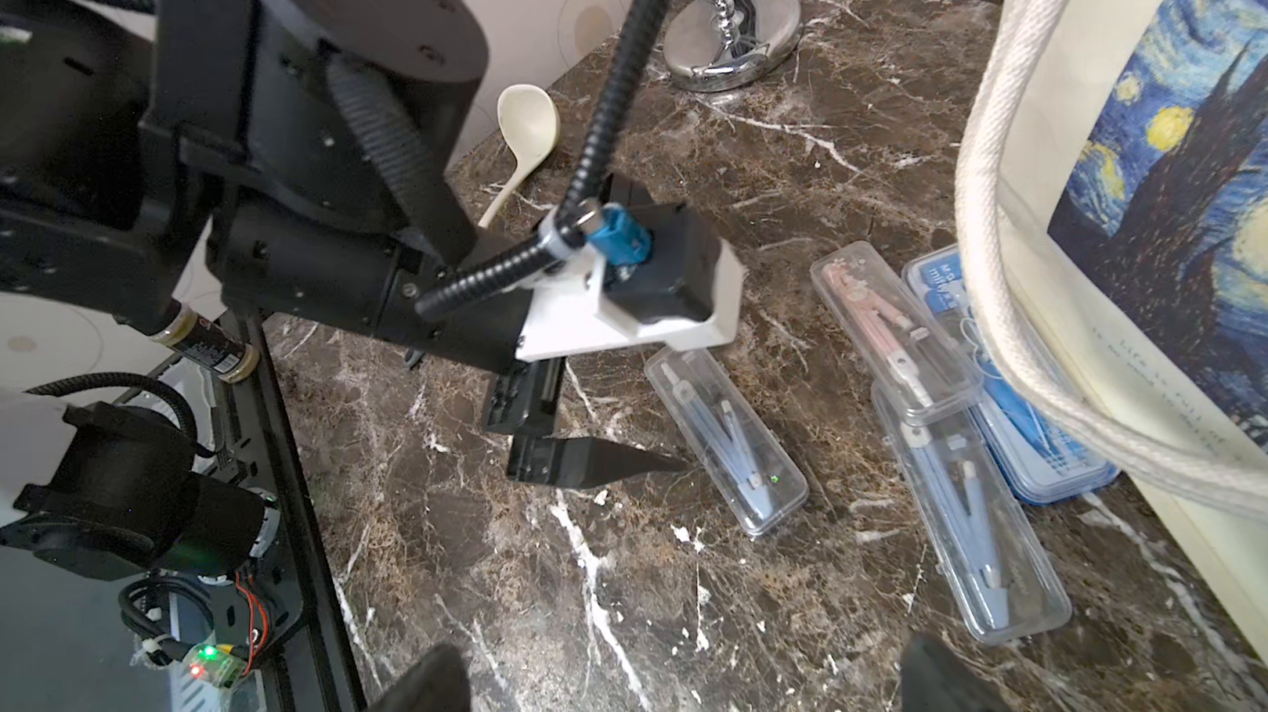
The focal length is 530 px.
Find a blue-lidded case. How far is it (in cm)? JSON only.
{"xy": [1052, 469], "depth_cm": 26.8}
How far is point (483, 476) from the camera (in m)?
0.389
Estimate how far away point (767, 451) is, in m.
0.321
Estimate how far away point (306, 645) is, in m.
0.366
